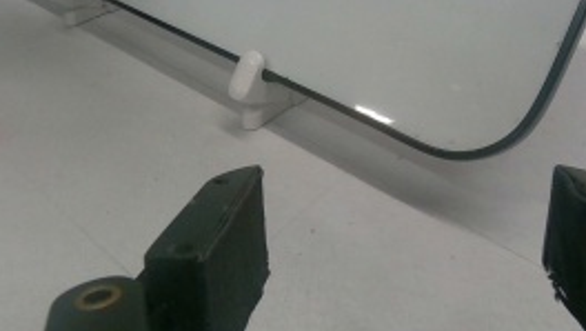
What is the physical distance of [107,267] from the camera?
187 millimetres

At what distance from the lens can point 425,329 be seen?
151 mm

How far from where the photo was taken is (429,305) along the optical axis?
0.16 metres

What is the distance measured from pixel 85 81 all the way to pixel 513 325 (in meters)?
0.25

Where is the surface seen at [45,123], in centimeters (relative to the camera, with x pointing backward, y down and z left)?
(-25.6, -2.1, 12.0)

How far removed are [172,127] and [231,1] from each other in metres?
0.07

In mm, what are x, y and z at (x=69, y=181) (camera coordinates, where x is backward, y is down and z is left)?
(-223, 7, 95)

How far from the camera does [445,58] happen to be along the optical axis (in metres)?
0.17

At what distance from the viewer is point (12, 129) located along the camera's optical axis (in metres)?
0.26

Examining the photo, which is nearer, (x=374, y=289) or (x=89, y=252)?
(x=374, y=289)

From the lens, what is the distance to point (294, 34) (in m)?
0.21

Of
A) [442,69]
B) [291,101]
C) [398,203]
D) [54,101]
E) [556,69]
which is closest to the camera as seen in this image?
[556,69]

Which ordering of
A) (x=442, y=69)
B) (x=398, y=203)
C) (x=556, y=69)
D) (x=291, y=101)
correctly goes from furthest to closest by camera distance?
(x=291, y=101), (x=398, y=203), (x=442, y=69), (x=556, y=69)

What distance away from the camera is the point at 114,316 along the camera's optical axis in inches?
2.57

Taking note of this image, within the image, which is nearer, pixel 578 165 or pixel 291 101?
pixel 578 165

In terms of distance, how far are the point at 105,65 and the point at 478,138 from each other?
218mm

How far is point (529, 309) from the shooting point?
0.15 meters

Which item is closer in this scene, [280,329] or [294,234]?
[280,329]

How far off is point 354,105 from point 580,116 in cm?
11.7

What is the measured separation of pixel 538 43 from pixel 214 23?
14.9 centimetres

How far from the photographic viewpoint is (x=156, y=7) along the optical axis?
10.36 inches

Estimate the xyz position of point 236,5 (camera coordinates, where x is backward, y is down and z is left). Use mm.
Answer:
(-230, -74, 25)

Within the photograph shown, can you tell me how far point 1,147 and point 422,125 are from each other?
7.71 inches
